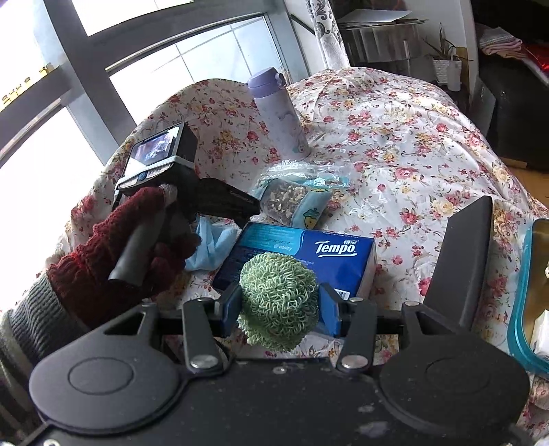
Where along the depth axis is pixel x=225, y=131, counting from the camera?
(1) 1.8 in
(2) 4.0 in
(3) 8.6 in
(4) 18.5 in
4
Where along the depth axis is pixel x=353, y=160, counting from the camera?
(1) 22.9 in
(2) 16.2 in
2
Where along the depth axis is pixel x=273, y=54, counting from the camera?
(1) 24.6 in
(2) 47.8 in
2
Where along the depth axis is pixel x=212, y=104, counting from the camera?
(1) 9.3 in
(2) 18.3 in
2
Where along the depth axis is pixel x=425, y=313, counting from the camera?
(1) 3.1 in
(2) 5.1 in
1
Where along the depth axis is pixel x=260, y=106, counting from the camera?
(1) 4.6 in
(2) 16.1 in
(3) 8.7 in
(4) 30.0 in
2
